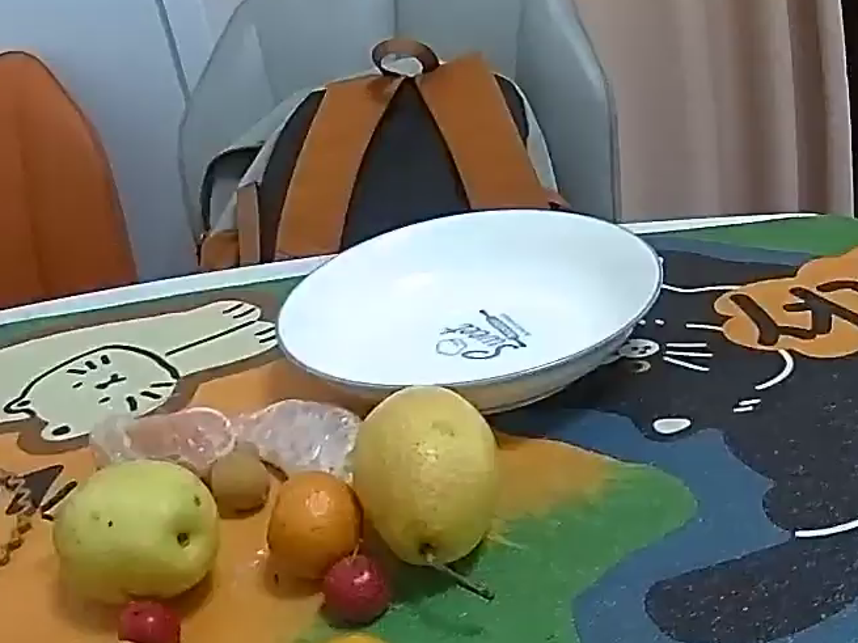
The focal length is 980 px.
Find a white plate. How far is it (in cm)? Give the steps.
Position in the image: (498, 308)
Opposite edges: (282, 311), (646, 311)
Span in the image = 646 - 282 = 364 px
Physical span ≈ 19.7 cm
Depth = focal length · physical span / span in the image = 980 · 19.7 / 364 = 53.0 cm
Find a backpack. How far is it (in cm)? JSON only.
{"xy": [367, 155], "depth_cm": 89.9}
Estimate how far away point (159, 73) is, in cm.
120.8
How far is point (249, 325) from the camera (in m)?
0.621
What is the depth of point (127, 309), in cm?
69.5
